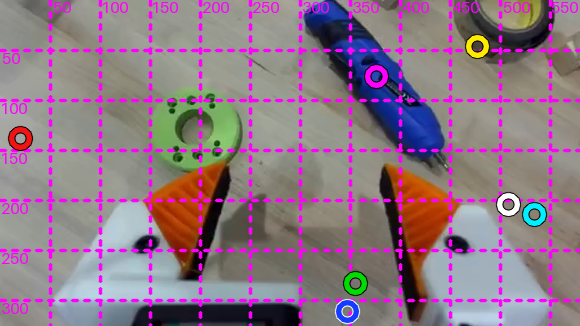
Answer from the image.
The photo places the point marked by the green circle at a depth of thirteen inches.
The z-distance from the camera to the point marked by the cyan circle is fourteen inches.
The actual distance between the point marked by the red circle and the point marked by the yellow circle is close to twenty inches.
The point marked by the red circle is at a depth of thirteen inches.
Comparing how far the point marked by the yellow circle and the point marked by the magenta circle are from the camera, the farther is the point marked by the yellow circle.
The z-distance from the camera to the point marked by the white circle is fourteen inches.
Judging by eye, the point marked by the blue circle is thirteen inches from the camera.
